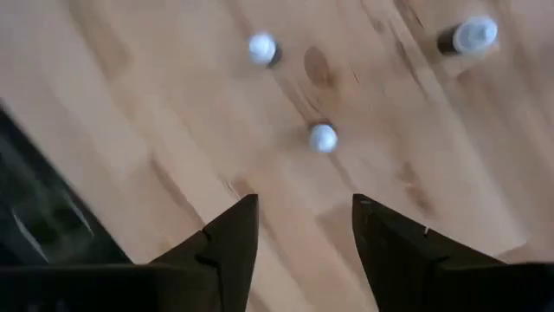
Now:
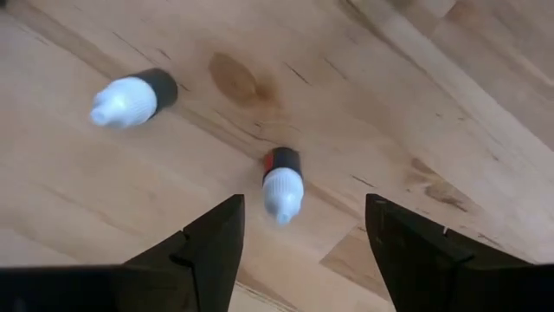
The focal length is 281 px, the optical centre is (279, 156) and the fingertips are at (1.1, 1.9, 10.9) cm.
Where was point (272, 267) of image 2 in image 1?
[281, 210]
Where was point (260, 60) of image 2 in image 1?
[337, 59]
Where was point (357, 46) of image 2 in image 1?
[397, 75]
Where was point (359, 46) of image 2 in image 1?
[399, 75]
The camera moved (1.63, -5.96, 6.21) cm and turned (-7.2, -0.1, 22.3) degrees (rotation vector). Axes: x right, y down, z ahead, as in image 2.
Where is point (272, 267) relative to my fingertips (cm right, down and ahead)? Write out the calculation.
Match in image 1: (281, 210)
Lens distortion: small
Without the rotation = (281, 210) rotated by (7.2, 0.1, -22.3) degrees = (295, 170)
Disparity in y = 170 - 267 = -97 px
Pixels from centre = 170 - 156 = 14 px
Depth = (focal length × move down - pixels from centre × move ahead) / disparity = (281 × (-5.96) - 14 × 6.21) / (-97) = (-1674.76 - 86.94) / (-97) = -1761.7 / (-97) = 18.2 cm
Right of the camera = (x - centre x) × depth / focal length = (272 - 279) × 18.2 / 281 = -0.5 cm
Down from the camera = (y - centre y) × depth / focal length = (267 - 156) × 18.2 / 281 = 7.2 cm
Offset = (right, down, depth) - fingertips = (-0.5, 7.2, 18.2) - (1.1, 1.9, 10.9) = (-1.6, 5.3, 7.3) cm
If I closed now, would that point be between the fingertips? no
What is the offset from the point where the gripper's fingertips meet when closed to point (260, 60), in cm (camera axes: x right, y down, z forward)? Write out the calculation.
Match in image 1: (337, 59)
Lens distortion: small
Without the rotation = (337, 59) rotated by (7.2, 0.1, -22.3) degrees = (290, 2)
Disparity in y = 2 - 60 = -58 px
Pixels from centre = 2 - 156 = -154 px
Depth = (focal length × move down - pixels from centre × move ahead) / disparity = (281 × (-5.96) - (-154) × 6.21) / (-58) = (-1674.76 - (-956.34)) / (-58) = -718.42 / (-58) = 12.4 cm
Right of the camera = (x - centre x) × depth / focal length = (260 - 279) × 12.4 / 281 = -0.8 cm
Down from the camera = (y - centre y) × depth / focal length = (60 - 156) × 12.4 / 281 = -4.2 cm
Offset = (right, down, depth) - fingertips = (-0.8, -4.2, 12.4) - (1.1, 1.9, 10.9) = (-1.9, -6.1, 1.5) cm
If I closed now, would that point be between the fingertips? no
